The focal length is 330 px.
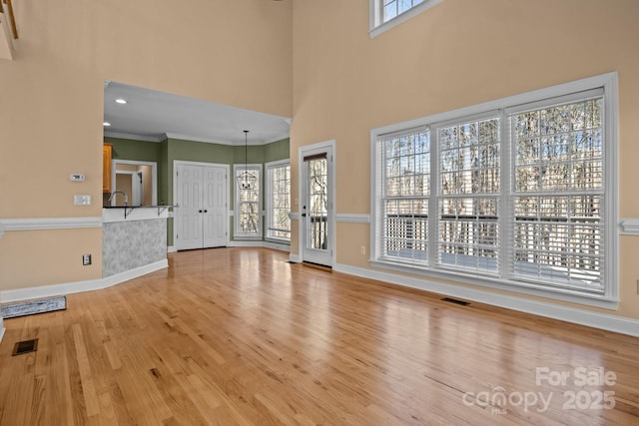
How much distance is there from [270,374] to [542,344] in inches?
82.6

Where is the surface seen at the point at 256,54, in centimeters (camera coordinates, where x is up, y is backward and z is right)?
(278, -577, -111)

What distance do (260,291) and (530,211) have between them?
3154mm

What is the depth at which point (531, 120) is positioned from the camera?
3322 millimetres

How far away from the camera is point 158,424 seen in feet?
5.32

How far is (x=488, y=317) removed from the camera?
10.5 ft

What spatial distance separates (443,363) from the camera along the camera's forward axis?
7.38 ft

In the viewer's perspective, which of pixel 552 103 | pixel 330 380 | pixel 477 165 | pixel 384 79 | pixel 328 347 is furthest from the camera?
pixel 384 79

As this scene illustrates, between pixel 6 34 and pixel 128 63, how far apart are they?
52.9 inches

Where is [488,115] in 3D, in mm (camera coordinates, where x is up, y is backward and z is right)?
(1071, -3609, 1853)

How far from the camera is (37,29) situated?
3.81 metres

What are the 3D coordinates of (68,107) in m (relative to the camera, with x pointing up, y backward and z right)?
(1.28, -3.99, -3.04)

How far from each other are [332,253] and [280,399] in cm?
376

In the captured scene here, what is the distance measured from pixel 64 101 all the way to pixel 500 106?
502 cm

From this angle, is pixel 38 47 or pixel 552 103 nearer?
pixel 552 103

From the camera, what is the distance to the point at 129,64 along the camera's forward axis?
175 inches

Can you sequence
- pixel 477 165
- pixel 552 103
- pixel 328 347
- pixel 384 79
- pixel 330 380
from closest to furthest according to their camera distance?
pixel 330 380
pixel 328 347
pixel 552 103
pixel 477 165
pixel 384 79

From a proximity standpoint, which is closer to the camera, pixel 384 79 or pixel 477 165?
pixel 477 165

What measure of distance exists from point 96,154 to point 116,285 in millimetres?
1747

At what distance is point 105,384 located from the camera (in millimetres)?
1980

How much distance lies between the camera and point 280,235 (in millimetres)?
8211

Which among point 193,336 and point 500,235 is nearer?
point 193,336

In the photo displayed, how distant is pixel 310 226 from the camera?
610cm
